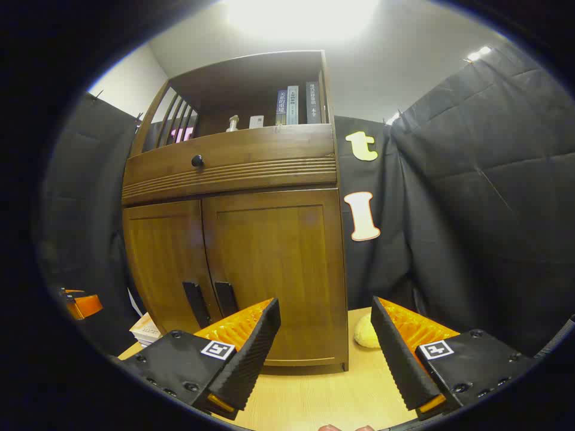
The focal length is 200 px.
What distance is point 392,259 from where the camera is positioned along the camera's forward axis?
101.0 cm

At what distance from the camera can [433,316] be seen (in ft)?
2.328

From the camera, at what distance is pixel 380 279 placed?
99.0 cm

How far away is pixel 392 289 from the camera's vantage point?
0.972m

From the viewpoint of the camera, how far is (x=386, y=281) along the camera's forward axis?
984 mm

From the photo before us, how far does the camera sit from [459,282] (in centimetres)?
62.2

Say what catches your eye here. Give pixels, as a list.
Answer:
- dark vertical handle (196, 303)
- round knob (197, 160)
- table (313, 395)
- brown wooden shoe cabinet (241, 197)
